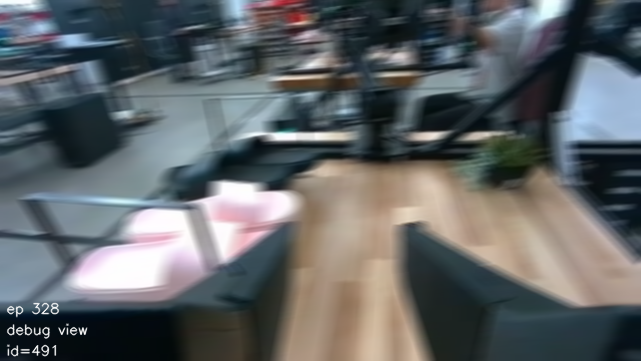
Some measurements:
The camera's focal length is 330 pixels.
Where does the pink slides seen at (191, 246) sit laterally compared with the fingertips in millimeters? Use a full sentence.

In the left-right direction, the pink slides seen at (191, 246) is displaced from the claw by 163 millimeters left.

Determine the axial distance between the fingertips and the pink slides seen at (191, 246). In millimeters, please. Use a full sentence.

Along the gripper's pointing direction, the pink slides seen at (191, 246) lies ahead of the fingertips by 230 millimeters.

